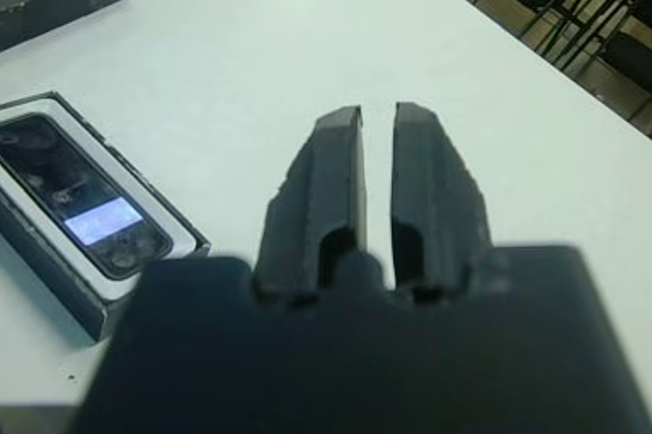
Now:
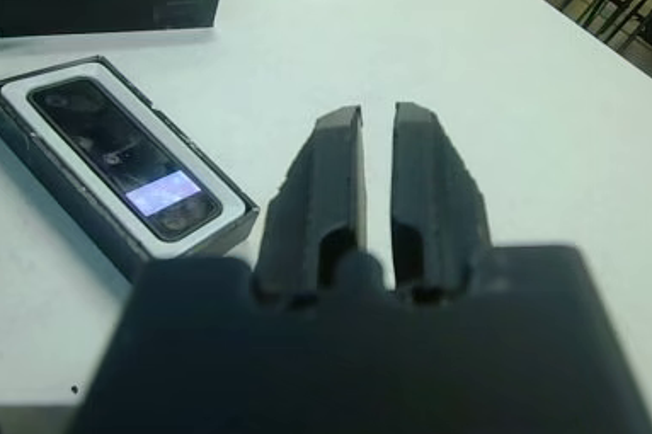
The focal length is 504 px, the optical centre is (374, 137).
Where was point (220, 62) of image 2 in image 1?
[178, 93]
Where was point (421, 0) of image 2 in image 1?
[382, 29]
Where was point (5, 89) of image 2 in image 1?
out of view
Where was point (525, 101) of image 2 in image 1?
[480, 128]
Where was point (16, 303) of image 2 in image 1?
out of view
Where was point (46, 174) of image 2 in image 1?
out of view
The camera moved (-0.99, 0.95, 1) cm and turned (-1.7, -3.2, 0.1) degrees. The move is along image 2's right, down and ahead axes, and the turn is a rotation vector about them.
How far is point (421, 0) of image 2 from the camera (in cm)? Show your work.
In image 1: (382, 29)
Lens distortion: small
Without the rotation = (382, 29) rotated by (1.7, 3.2, -0.1) degrees = (410, 13)
Disparity in y = 13 - 0 = 13 px
Pixels from centre = 13 - 137 = -124 px
Depth = (focal length · move down - pixels from centre · move ahead) / disparity = (504 · 0.95 - (-124) · 1) / 13 = (478.8 - (-124)) / 13 = 602.8 / 13 = 46.4 cm
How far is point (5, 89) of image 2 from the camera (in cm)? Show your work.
In image 1: out of view, so can't triangulate
Depth ≈ 19.3 cm
